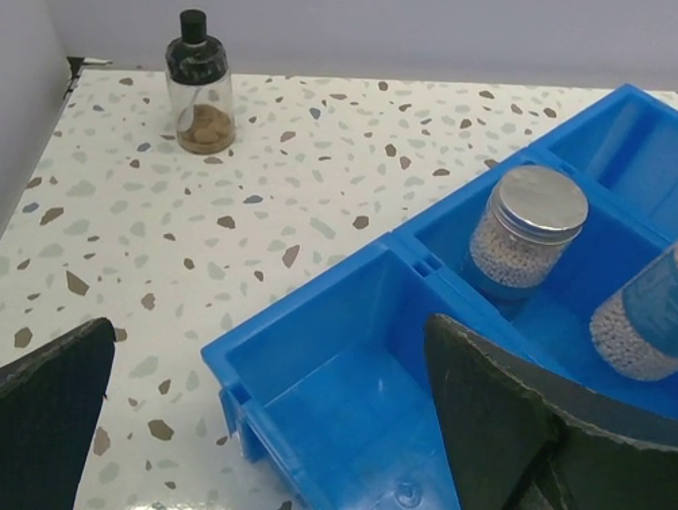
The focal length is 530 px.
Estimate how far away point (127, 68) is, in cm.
68.5
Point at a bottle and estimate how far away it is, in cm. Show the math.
Pixel: (199, 75)
Opposite edges: (191, 9), (207, 153)
Size in pixels = sqrt((207 - 191)^2 + (153 - 9)^2) = 145 px
True size ≈ 14.5 cm
Depth = focal length * true size / size in pixels = 530 * 14.5 / 145 = 53.0 cm
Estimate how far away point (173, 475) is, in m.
0.366
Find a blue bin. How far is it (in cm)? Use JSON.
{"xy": [322, 375], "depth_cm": 41.1}
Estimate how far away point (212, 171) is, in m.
0.556
